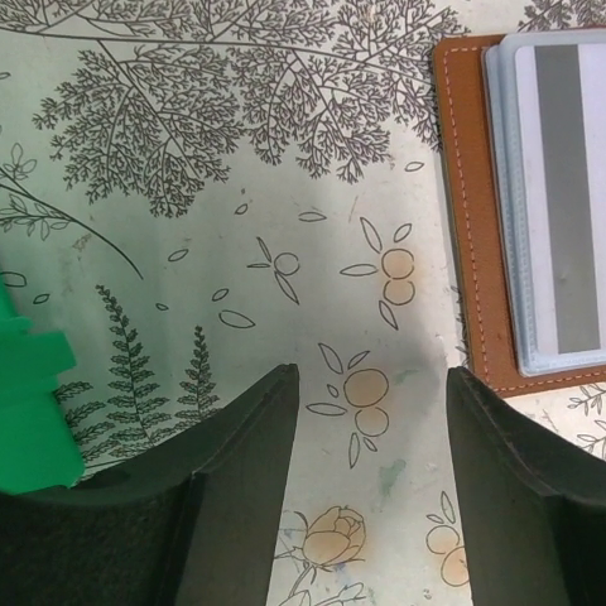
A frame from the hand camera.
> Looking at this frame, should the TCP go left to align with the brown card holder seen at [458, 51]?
No
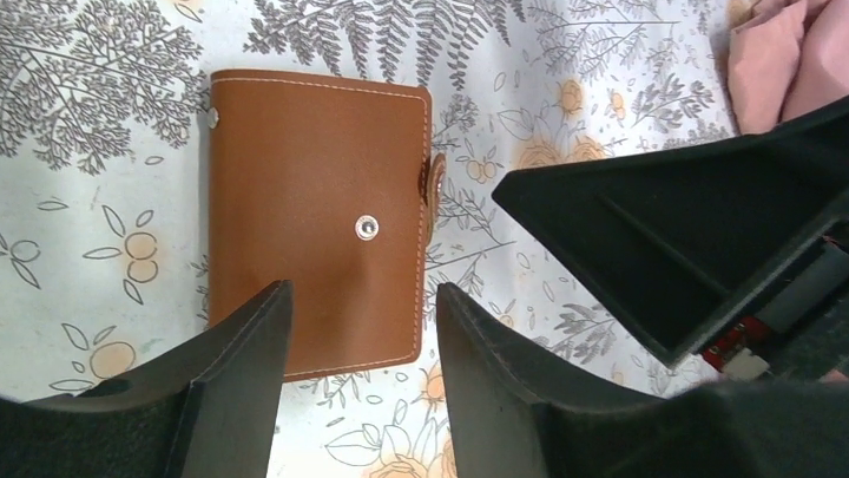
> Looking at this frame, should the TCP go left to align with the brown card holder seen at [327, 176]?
Yes
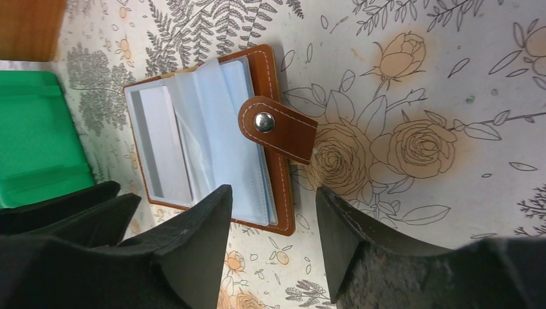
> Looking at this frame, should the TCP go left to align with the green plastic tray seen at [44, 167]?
Yes
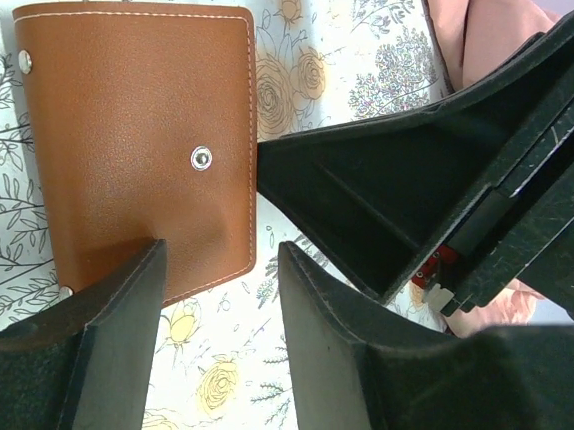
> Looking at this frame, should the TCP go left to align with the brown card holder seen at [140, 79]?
Yes
